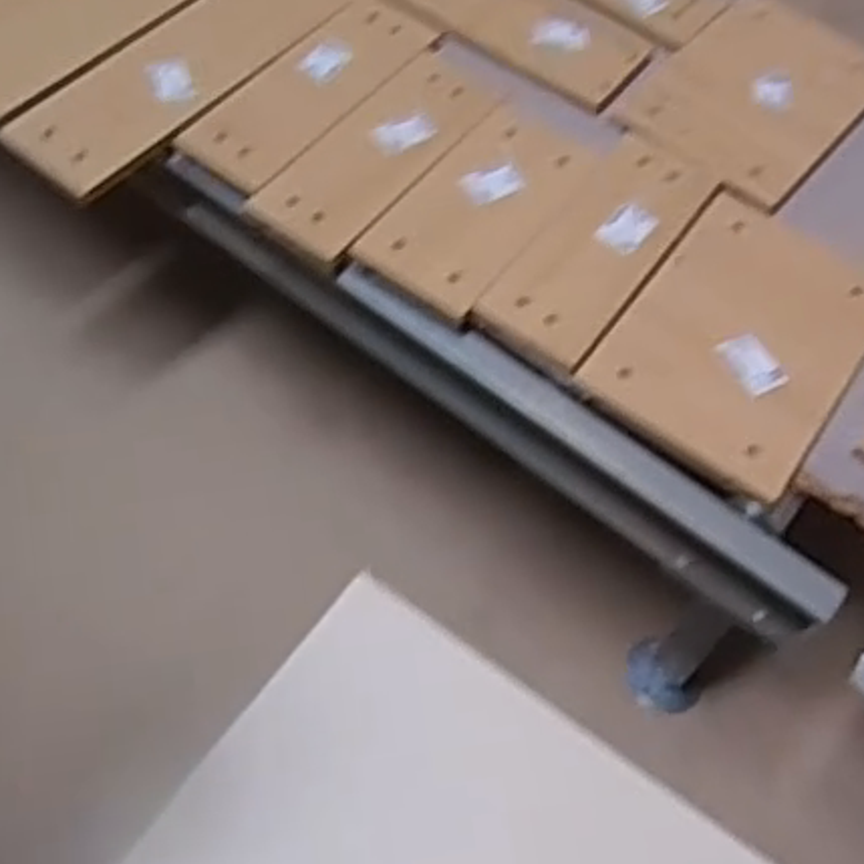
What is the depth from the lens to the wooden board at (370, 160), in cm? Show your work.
Edges: (282, 240), (459, 70)
Real size across the view ≈ 25.1 cm
Apparent size = √((459 - 282)² + (240 - 70)²) = 245 px
Focal length ≈ 1160 px
Depth = focal length × real size / apparent size = 1160 × 25.1 / 245 = 118.8 cm
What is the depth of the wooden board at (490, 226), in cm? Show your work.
Edges: (551, 125), (400, 290)
Real size across the view ≈ 22.0 cm
Apparent size = √((551 - 400)² + (290 - 125)²) = 224 px
Depth = focal length × real size / apparent size = 1160 × 22.0 / 224 = 113.9 cm
